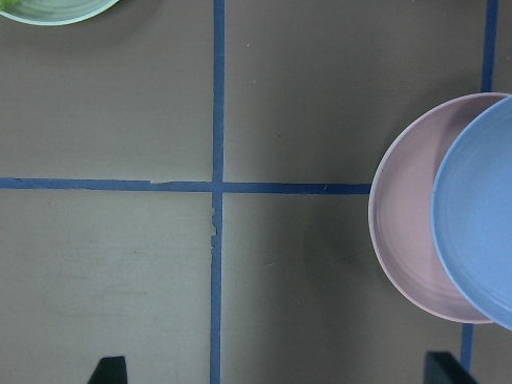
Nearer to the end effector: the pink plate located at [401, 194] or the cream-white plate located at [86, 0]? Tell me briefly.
The pink plate is the closer one.
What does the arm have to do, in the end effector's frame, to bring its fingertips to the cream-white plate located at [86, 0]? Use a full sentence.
Go 14.8 centimeters to the left, 19.6 centimeters up and 30.1 centimeters forward.
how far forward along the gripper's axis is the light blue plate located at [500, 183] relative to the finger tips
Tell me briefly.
Something like 28.4 centimeters.
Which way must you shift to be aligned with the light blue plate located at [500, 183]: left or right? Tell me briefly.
It's right for the light blue plate located at [500, 183].
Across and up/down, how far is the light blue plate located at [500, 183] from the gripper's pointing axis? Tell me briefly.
It's 22.4 centimeters to the right and 3.3 centimeters up.
